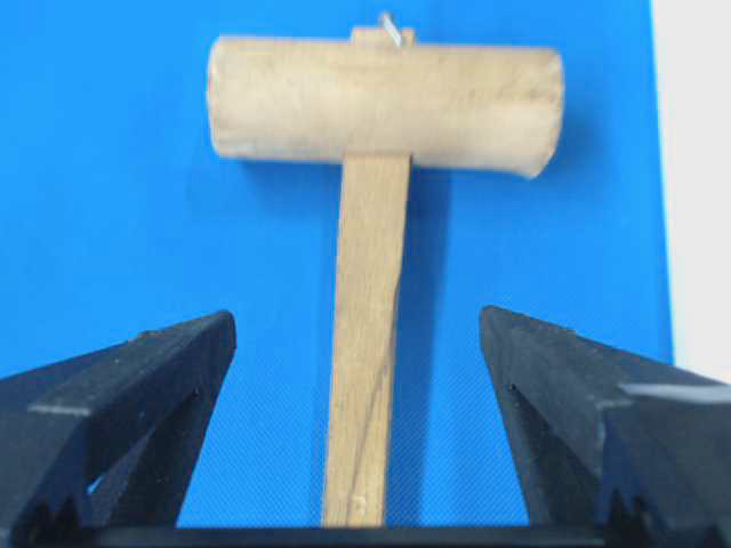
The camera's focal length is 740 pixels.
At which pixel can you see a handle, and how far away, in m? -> <366, 377>, 0.228 m
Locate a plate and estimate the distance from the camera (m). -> Not in the image
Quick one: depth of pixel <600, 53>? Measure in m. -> ~0.280 m
